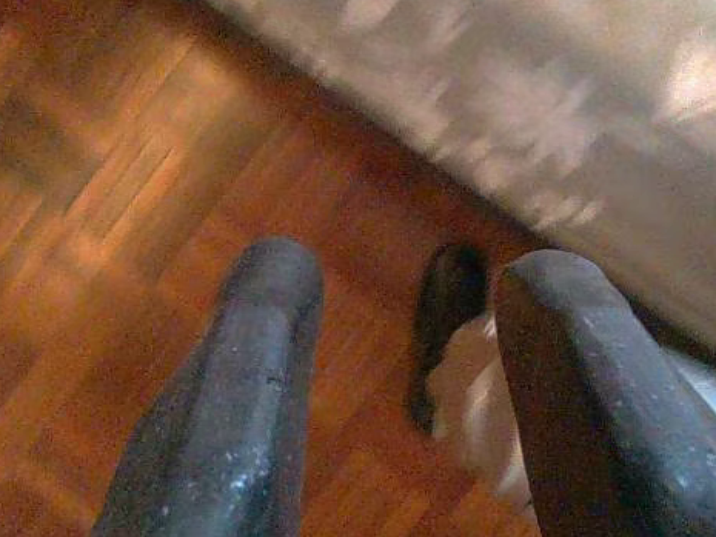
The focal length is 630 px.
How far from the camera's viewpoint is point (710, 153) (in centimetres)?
27.0

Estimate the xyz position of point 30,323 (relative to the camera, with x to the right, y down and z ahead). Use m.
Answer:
(-0.361, 0.061, 0.674)

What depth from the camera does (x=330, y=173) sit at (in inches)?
26.17

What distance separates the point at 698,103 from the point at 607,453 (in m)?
0.246

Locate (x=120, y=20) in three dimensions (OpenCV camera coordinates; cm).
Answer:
(-26.4, -27.4, 66.8)

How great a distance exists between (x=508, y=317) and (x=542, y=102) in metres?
0.236

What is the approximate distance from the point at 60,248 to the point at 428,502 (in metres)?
0.489

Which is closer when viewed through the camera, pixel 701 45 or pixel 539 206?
pixel 701 45

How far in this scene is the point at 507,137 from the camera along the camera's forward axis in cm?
35.2

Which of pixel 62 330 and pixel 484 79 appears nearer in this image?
pixel 484 79

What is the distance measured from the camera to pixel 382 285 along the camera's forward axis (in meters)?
0.665

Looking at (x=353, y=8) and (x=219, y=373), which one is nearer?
(x=219, y=373)

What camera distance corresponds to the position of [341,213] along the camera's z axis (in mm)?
665

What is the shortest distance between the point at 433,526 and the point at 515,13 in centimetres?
56.8

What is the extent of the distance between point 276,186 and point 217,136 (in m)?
0.086

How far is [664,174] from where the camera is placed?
0.980 ft

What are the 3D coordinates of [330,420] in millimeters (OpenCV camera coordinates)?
(-32, 166, 675)

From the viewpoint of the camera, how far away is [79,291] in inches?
26.45

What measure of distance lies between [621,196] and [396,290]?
1.152 feet

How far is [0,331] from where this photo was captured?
0.677 metres

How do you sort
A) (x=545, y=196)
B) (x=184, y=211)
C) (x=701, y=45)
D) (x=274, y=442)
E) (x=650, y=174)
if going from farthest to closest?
(x=184, y=211) > (x=545, y=196) > (x=650, y=174) > (x=701, y=45) > (x=274, y=442)

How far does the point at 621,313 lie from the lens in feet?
0.251

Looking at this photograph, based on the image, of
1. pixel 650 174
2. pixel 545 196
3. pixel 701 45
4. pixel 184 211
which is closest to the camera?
pixel 701 45
